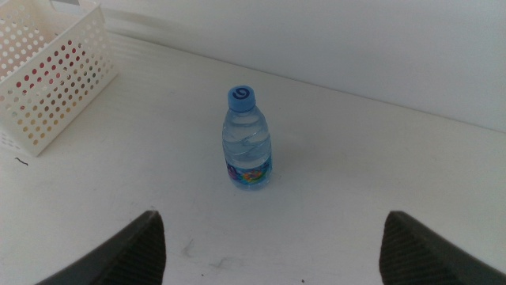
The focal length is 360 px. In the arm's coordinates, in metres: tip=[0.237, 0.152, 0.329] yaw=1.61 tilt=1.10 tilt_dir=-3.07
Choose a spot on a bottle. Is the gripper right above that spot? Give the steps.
Bottle: at (247, 137)
Spot straight below the gripper: below the image
Error right in the image: about -0.028 m
Error up in the image: about 0.241 m
Image right, in the arm's axes = (cos(yaw), sin(yaw)) = (cos(1.61), sin(1.61)) = (-0.039, 0.999)
Image up, in the arm's axes = (-sin(yaw), cos(yaw)) = (-0.999, -0.039)
Move = error right * image right + error up * image up = -0.028 * (-0.039, 0.999) + 0.241 * (-0.999, -0.039) = (-0.240, -0.037) m
New position = tip + move = (0.237, 0.152) + (-0.240, -0.037) = (-0.003, 0.115) m
Distance to move = sqrt((-0.240)^2 + (-0.037)^2) = 0.243 m
Lined up (within 0.02 m)? 0.243 >= 0.02, so no
